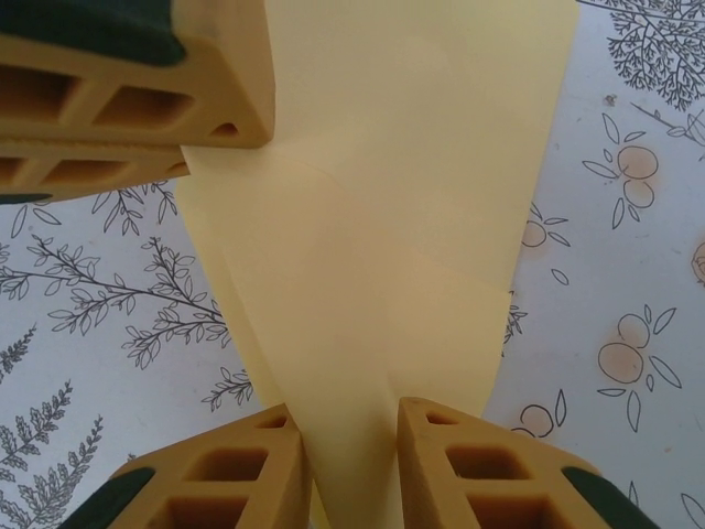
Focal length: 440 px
How far should the end effector advance along its axis to be level with the paper at (384, 219)?
Answer:
4.3 centimetres
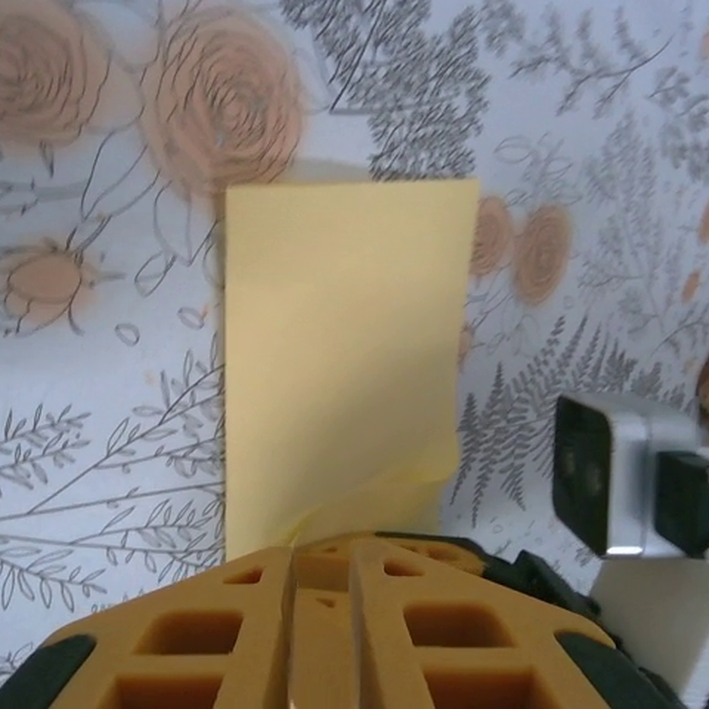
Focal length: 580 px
How far should the end effector advance along its axis to be level with the floral table cover at (36, 442)?
Answer:
3.3 centimetres
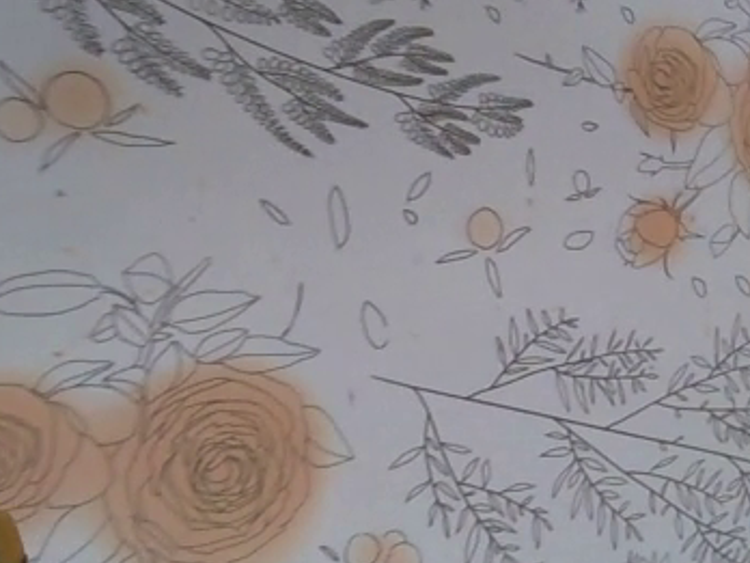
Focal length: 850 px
How far should the end effector advance along its axis to be level with the floral cloth at (460, 255)?
Answer:
10.3 centimetres
